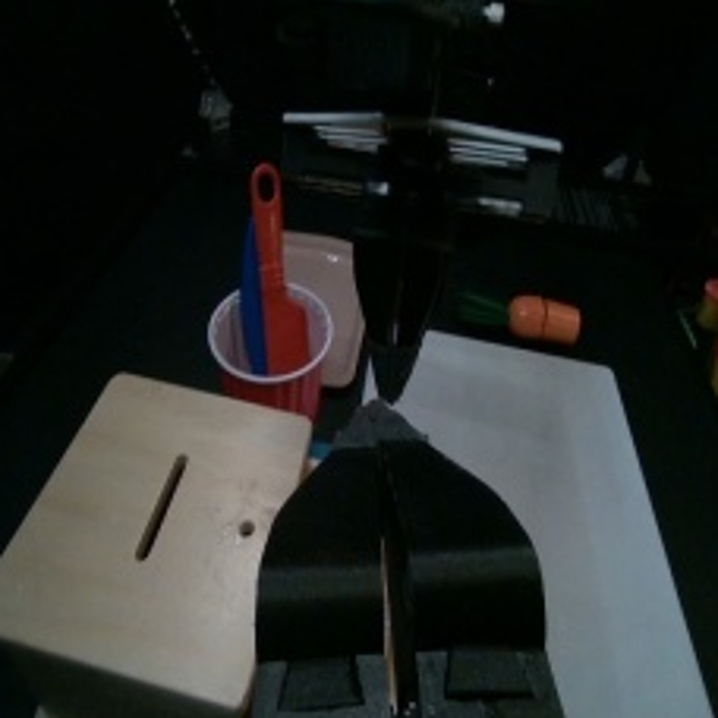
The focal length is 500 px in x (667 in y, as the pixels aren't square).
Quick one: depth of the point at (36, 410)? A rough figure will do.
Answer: 18 in.
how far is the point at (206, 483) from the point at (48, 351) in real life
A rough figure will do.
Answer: 13 in.
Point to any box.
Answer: (165, 518)
